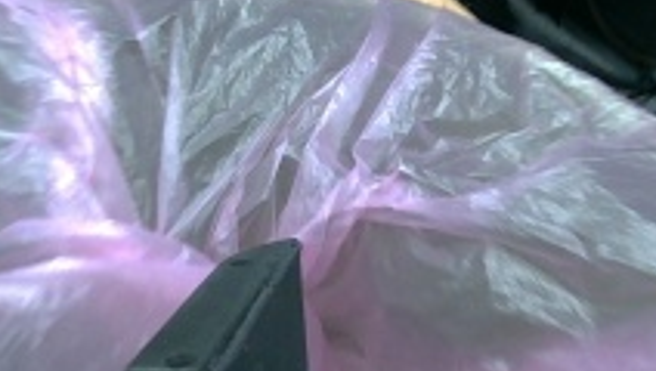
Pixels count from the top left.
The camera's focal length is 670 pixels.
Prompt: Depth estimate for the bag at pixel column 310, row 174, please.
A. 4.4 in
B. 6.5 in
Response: B

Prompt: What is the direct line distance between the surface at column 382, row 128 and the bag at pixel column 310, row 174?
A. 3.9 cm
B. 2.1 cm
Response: B

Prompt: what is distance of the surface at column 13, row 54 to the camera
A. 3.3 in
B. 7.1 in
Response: B

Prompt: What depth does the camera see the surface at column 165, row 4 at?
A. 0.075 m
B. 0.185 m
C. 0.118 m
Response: B

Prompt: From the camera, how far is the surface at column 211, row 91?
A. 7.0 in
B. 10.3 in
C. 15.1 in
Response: A

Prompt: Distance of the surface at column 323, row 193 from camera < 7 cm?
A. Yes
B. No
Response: B

